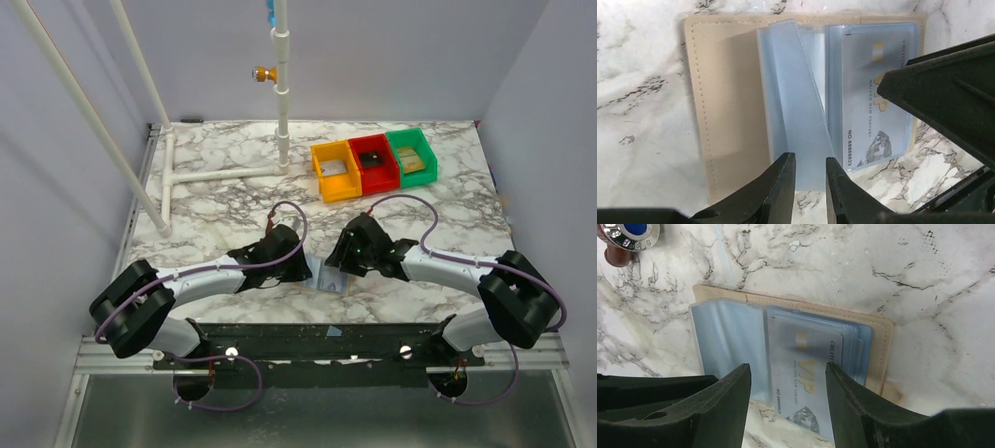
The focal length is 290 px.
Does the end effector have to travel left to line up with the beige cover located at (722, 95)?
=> yes
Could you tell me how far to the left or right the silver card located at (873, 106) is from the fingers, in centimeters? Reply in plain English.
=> Close to 4.1 centimeters right.
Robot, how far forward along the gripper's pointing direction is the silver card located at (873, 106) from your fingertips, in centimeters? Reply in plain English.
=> Looks like 4.9 centimeters.
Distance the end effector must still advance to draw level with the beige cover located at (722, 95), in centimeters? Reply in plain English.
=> I'd say 2.7 centimeters.
